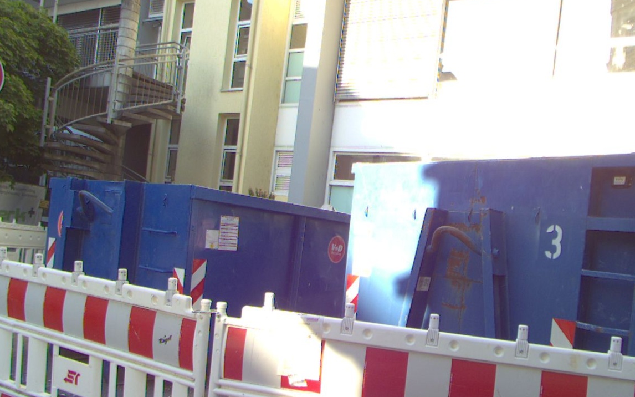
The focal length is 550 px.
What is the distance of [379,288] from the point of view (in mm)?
4270

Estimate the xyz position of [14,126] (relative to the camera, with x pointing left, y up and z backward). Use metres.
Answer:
(5.50, 1.23, -10.79)

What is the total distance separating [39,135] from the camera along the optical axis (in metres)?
12.5

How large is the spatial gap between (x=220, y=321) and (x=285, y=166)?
8578 millimetres

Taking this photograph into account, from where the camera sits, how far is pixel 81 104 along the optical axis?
561 inches

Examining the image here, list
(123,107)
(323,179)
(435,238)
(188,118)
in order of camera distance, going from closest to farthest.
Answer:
1. (435,238)
2. (123,107)
3. (323,179)
4. (188,118)

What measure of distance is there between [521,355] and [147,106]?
9.33 metres

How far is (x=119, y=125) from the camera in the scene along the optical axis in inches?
420

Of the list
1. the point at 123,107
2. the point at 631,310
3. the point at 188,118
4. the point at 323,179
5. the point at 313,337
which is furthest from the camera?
the point at 188,118

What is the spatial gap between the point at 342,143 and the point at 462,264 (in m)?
8.76

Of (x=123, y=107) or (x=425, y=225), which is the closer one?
(x=425, y=225)

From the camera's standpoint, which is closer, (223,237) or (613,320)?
(613,320)

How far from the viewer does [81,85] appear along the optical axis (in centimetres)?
1289

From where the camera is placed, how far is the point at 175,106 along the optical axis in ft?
38.5

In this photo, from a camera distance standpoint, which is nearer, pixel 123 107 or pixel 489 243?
pixel 489 243

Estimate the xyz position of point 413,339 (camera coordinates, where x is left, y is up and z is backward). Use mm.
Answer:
(-692, -979, -3833)

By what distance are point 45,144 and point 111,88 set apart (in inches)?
66.5

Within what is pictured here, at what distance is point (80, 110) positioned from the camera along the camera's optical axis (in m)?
14.3

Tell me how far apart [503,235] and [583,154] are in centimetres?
695

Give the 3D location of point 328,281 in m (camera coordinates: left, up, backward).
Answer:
(-0.12, -0.88, -5.93)

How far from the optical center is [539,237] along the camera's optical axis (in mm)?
3314

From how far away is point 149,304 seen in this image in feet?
15.7

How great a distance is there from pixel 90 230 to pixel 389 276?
3108 mm
